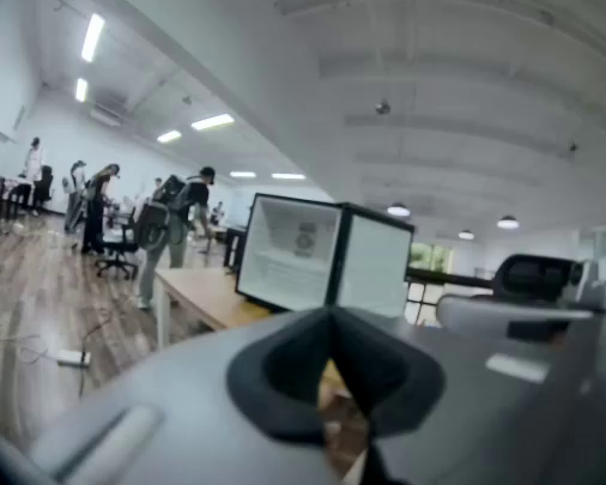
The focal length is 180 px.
[request] I need to know which is nearer the camera, the surface at (417, 217) or the surface at (218, 139).
[reply] It's the surface at (218, 139).
[request] I need to know which is nearer the camera, the surface at (361, 274) or the surface at (343, 48).
[reply] It's the surface at (361, 274).
[request] I need to know which is nearer the camera, the surface at (388, 159) or the surface at (371, 175).
[reply] It's the surface at (388, 159).
[request] What's the camera's distance to the surface at (344, 141)? No need to be exact.
[reply] Roughly 3.5 metres from the viewpoint.
